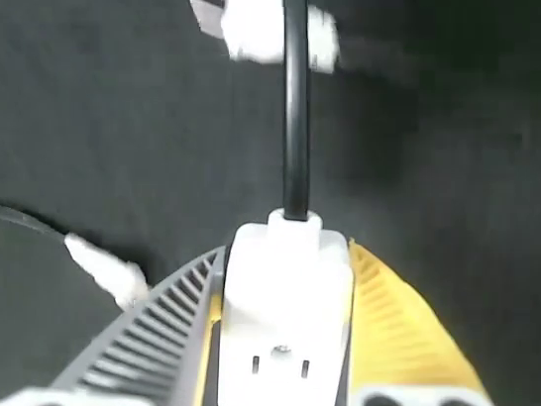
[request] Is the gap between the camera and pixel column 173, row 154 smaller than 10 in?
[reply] Yes
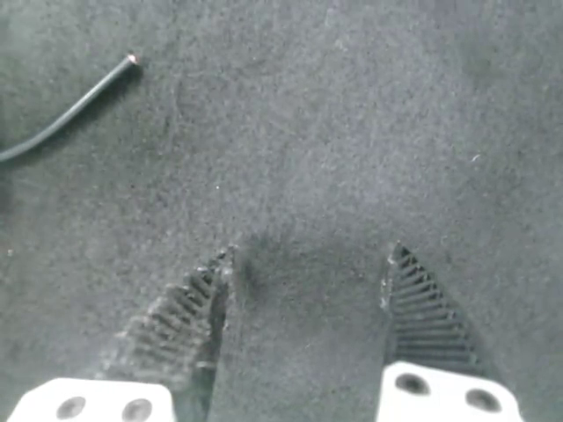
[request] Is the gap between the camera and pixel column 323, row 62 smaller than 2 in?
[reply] No
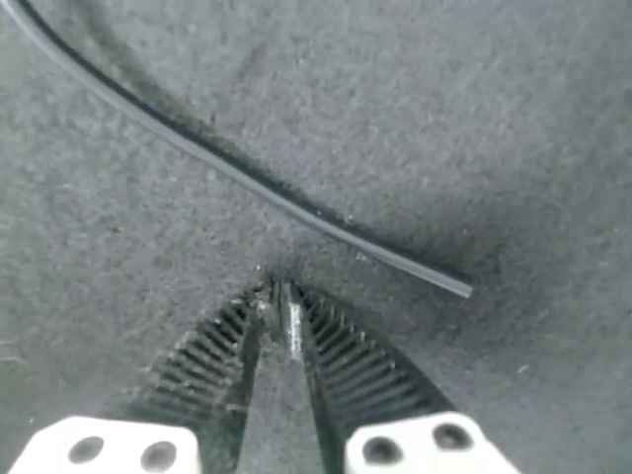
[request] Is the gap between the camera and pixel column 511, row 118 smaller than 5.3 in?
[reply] Yes
